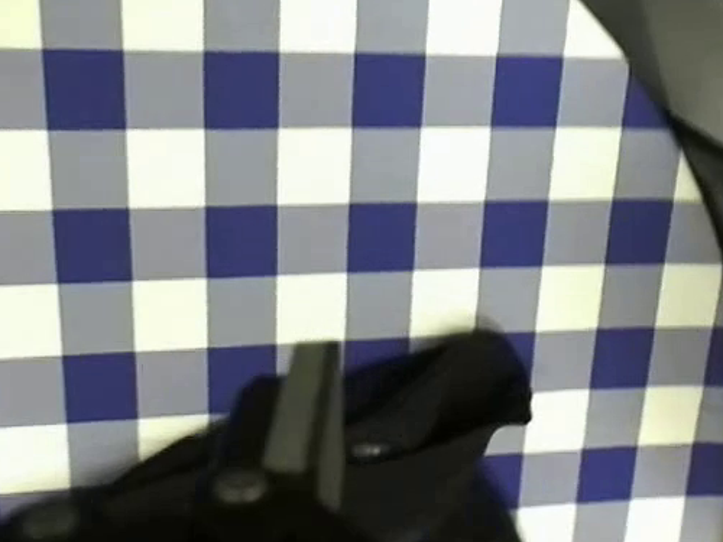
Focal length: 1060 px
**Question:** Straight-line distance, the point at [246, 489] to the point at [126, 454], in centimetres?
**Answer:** 55.2 cm

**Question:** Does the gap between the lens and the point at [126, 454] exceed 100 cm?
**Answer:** no

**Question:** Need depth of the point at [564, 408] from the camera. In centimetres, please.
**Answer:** 68.9 cm

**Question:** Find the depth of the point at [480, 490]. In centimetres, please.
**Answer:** 67.9 cm

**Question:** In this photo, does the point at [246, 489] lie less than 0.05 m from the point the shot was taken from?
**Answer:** no

